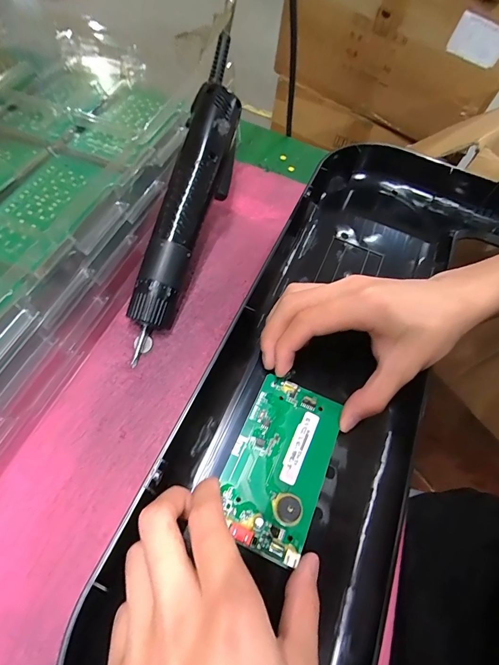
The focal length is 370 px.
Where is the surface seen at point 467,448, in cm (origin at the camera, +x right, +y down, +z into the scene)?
(37.3, 19.9, 63.6)

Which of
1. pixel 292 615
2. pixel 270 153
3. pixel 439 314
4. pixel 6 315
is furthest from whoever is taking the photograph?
pixel 270 153

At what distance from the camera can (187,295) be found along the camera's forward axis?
0.308 metres

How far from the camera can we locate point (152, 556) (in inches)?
6.65

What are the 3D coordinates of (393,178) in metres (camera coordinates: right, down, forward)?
(0.149, -0.159, 0.384)

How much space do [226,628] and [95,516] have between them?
11.4 cm

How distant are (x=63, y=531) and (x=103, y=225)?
0.195m

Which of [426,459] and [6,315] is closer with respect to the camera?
[6,315]

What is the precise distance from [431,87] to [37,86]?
2.668ft

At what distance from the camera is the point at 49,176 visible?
282 mm

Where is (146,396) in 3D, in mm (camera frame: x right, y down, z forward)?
(-72, 45, 262)

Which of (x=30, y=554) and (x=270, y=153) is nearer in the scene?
(x=30, y=554)

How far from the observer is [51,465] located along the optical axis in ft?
0.761

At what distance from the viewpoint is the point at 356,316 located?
0.234 metres

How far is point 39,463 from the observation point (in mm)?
232

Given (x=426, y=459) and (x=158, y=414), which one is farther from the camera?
(x=426, y=459)

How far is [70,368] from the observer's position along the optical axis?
264 millimetres

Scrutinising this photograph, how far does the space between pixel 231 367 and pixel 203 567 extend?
140 millimetres

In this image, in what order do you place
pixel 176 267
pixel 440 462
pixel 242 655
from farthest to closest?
pixel 440 462 → pixel 176 267 → pixel 242 655

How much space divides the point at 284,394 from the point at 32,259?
0.190m

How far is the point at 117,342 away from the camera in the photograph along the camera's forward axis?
28.2cm

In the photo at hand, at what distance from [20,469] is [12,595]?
2.57 inches

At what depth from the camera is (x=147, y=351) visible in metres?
0.280
